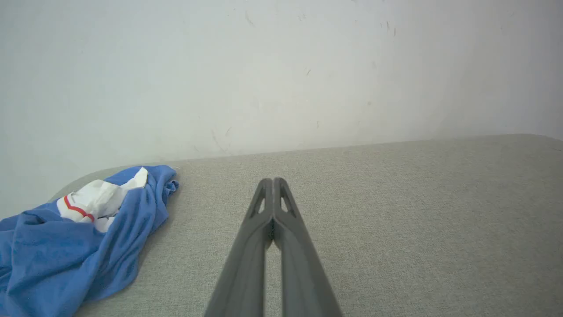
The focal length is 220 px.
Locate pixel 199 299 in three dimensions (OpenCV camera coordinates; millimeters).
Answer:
(-75, 135, 201)

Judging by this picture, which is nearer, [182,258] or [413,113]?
[182,258]

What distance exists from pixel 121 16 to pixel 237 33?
0.721ft

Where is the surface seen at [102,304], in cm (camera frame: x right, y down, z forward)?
(-17.2, 14.5, 20.2)

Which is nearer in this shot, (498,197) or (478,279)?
(478,279)

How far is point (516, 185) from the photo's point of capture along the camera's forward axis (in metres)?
0.31

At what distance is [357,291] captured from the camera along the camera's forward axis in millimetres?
198

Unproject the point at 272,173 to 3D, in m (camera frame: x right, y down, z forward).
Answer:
(-0.013, 0.033, 0.367)

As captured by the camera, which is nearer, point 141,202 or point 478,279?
point 478,279

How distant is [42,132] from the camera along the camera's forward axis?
1.685 feet

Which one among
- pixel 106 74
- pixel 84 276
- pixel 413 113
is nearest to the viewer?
pixel 84 276

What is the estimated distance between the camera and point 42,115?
48.8cm

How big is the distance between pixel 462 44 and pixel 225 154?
2.029 ft

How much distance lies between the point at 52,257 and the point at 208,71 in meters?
0.39

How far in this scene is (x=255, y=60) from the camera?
46.5 cm

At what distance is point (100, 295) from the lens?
20.1 centimetres

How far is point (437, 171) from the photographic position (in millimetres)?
345

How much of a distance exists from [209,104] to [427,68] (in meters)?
0.52

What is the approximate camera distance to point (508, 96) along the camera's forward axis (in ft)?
1.82

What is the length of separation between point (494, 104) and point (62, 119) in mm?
1097

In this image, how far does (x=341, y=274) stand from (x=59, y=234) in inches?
11.07

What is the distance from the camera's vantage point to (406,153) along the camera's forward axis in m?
0.40

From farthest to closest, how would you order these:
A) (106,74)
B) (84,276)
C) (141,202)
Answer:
(106,74), (141,202), (84,276)
